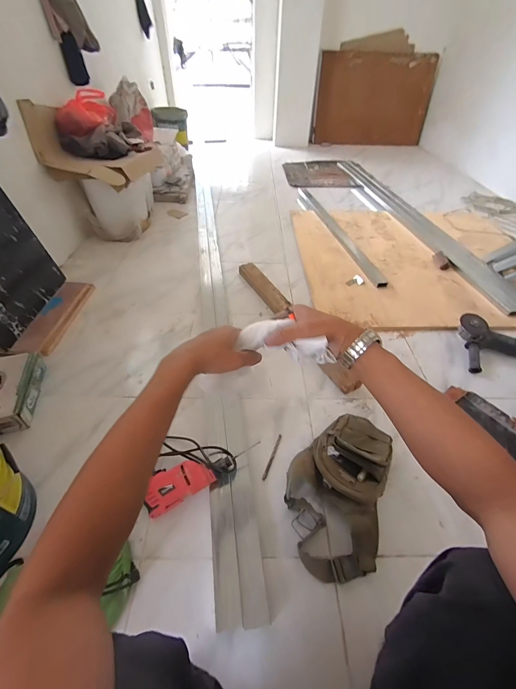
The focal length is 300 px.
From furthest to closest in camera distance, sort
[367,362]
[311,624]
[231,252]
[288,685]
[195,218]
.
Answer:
[195,218] → [231,252] → [311,624] → [288,685] → [367,362]

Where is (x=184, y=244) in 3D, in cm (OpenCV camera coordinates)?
(-38.9, -52.6, 156.8)

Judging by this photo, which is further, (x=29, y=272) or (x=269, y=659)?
(x=29, y=272)

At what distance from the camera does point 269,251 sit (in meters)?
1.581

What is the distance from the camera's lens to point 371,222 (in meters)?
1.763

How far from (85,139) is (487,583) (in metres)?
1.834

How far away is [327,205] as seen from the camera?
2004 millimetres

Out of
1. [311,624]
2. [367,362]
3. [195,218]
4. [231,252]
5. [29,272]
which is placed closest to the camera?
[367,362]

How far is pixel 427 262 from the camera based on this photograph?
143.3cm

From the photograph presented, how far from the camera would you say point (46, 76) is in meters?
1.362

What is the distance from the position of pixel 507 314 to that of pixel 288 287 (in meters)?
0.877

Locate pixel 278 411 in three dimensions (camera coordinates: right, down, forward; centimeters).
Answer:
(6.1, 19.9, 88.6)

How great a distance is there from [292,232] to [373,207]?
0.710 m

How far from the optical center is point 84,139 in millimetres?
1333

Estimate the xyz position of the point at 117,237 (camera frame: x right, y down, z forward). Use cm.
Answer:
(-72.1, -54.6, 152.3)

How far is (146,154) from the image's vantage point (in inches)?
57.68

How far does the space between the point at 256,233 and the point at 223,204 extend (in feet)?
1.384

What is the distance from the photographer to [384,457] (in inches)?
27.59

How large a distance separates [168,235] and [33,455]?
126.8 centimetres

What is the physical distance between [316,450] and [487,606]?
0.481m

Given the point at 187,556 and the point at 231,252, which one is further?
the point at 231,252

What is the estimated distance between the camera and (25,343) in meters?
1.035

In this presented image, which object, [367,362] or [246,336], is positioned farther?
[246,336]
